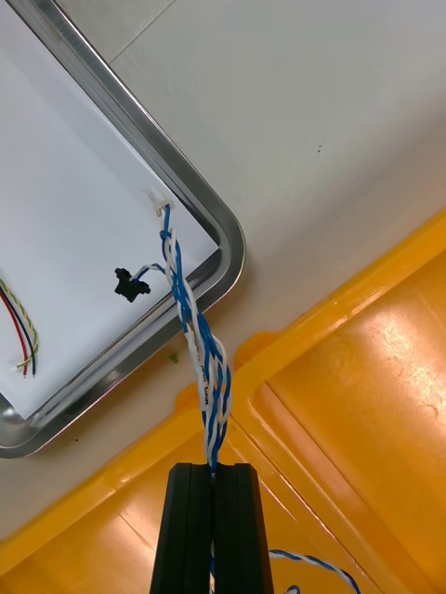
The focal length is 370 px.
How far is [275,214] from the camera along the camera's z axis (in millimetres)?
272

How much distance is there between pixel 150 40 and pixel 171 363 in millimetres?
235

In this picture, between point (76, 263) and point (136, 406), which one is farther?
point (136, 406)

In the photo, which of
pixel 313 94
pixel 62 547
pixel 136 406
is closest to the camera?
pixel 313 94

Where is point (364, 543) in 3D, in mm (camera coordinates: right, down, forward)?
(101, 166, 244)

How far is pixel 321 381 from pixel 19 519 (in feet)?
0.951

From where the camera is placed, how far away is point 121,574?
12.90 inches

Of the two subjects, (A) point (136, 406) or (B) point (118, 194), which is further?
(A) point (136, 406)

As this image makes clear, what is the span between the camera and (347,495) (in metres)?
0.308

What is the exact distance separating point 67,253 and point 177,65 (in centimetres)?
15.7

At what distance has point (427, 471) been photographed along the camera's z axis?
0.303m

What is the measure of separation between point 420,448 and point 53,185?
1.170 ft

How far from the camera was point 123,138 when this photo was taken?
0.261 m

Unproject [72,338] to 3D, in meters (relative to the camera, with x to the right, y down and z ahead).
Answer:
(-0.112, 0.033, 0.288)

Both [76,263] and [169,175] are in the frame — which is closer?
[169,175]

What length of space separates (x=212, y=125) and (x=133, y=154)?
0.060 m

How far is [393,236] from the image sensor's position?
0.891ft

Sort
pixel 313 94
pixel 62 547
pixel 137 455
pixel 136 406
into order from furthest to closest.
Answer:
pixel 62 547, pixel 136 406, pixel 313 94, pixel 137 455

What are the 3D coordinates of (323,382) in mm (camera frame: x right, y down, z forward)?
(87, 69, 292)

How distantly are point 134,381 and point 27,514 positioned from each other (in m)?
0.161

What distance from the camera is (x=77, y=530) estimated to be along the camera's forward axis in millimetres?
321

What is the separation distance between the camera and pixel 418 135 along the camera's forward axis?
25.8 cm

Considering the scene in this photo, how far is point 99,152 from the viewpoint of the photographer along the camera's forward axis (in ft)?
0.863
